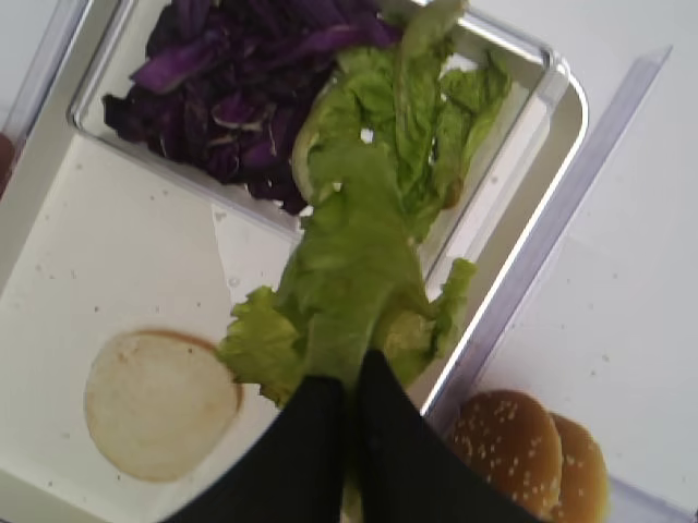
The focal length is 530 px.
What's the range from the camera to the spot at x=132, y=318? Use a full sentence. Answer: The camera sees the spot at x=132, y=318 at a depth of 31.4 centimeters.
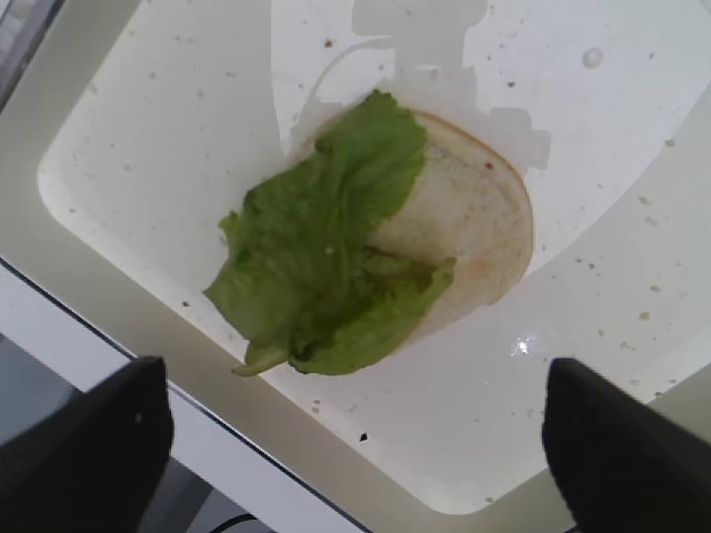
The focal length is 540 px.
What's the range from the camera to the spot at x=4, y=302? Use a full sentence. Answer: The camera sees the spot at x=4, y=302 at a depth of 23.3 centimeters.
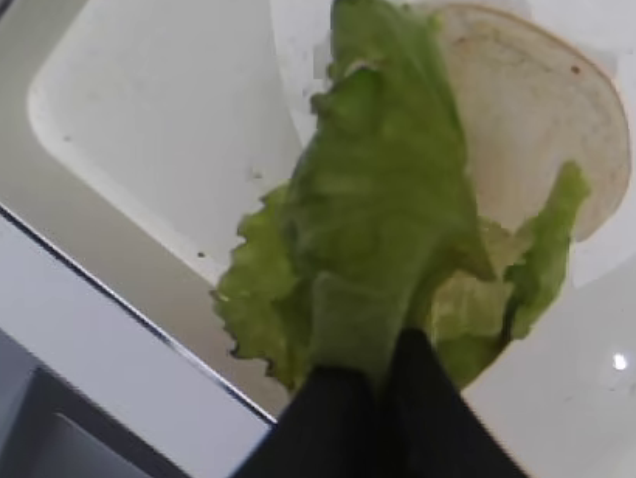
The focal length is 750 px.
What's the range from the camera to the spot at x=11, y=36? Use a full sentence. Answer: The camera sees the spot at x=11, y=36 at a depth of 21.8 centimeters.
